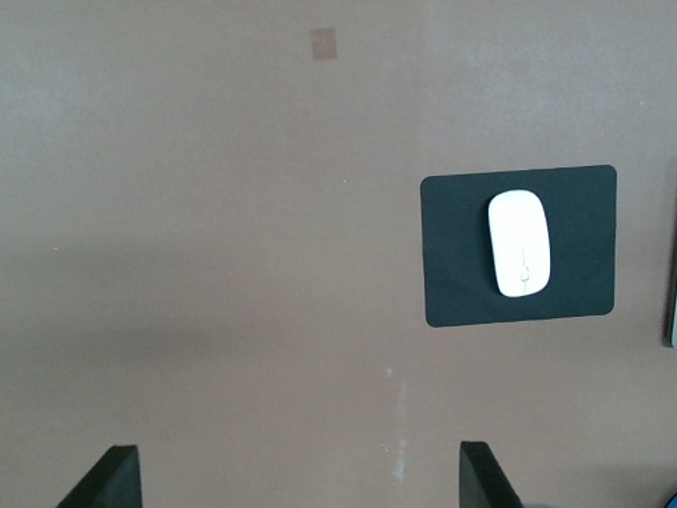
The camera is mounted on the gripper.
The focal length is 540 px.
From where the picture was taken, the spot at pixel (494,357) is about 602 millimeters away.
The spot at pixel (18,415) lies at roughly 596 millimeters from the camera.
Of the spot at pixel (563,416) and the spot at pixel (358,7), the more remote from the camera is the spot at pixel (563,416).
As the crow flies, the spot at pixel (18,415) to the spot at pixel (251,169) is 379 millimeters.
